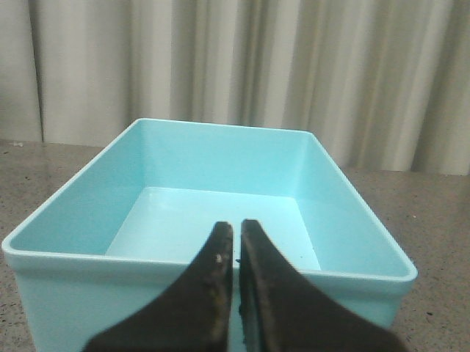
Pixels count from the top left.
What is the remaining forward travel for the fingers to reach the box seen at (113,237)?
24.2 centimeters.
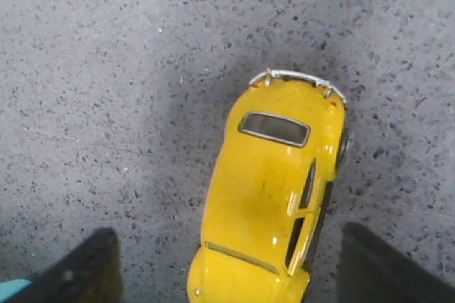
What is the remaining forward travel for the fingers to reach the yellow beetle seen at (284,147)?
5.6 centimeters.
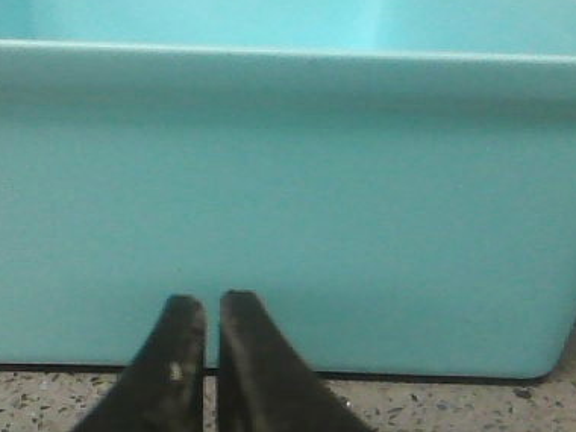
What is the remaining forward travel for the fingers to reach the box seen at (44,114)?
7.9 centimeters.
